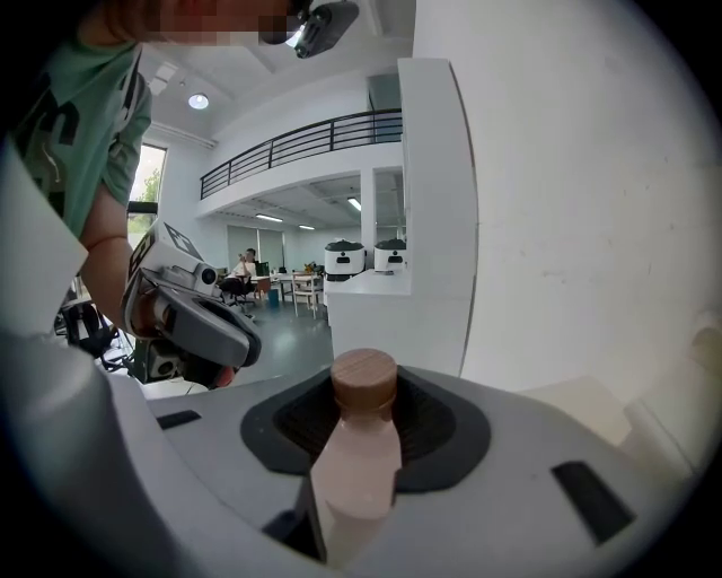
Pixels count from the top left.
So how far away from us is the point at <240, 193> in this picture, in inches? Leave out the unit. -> 129.9
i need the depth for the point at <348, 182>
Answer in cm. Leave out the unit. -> 346.0
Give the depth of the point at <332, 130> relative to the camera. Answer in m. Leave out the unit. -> 2.654
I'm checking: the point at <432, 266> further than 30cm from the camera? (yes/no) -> Yes
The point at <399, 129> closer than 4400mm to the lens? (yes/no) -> Yes
